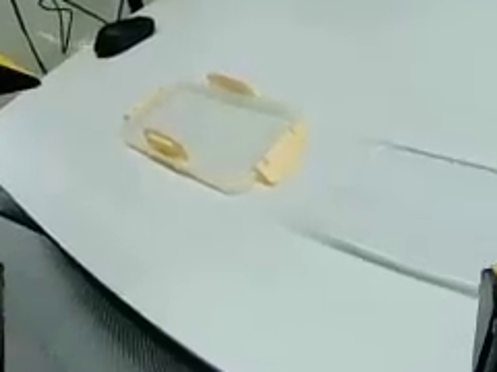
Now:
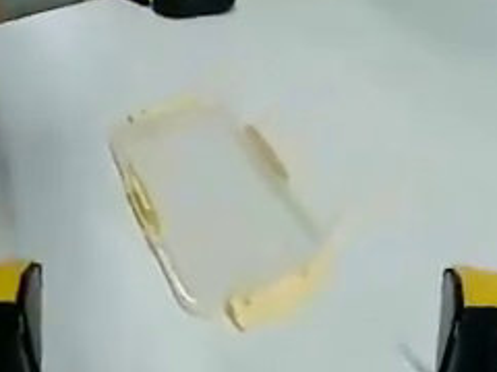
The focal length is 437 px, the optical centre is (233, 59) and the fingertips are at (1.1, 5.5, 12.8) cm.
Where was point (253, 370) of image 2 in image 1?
[293, 200]
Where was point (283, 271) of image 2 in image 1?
[278, 135]
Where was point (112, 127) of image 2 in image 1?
[117, 128]
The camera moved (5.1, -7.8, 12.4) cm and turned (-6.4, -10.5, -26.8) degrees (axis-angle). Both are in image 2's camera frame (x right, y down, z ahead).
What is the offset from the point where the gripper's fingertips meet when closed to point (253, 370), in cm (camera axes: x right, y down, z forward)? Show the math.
Same point in image 1: (293, 200)
Lens distortion: too large to triangulate
Depth by eye ≈ 20.4 cm
Right of the camera ≈ 1.2 cm
Down from the camera ≈ 18.0 cm
From the fingertips = (right, down, depth) − fingertips = (1.2, 18.0, 20.4) − (1.1, 5.5, 12.8) = (0.1, 12.5, 7.6) cm
If I closed now, would that point be between the fingertips? no
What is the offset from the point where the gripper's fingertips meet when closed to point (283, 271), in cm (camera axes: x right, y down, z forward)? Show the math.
Same point in image 1: (278, 135)
Lens distortion: too large to triangulate
Depth by eye ≈ 26.1 cm
Right of the camera ≈ 3.3 cm
Down from the camera ≈ 14.0 cm
From the fingertips = (right, down, depth) − fingertips = (3.3, 14.0, 26.1) − (1.1, 5.5, 12.8) = (2.2, 8.5, 13.3) cm
If I closed now, would that point be between the fingertips? no
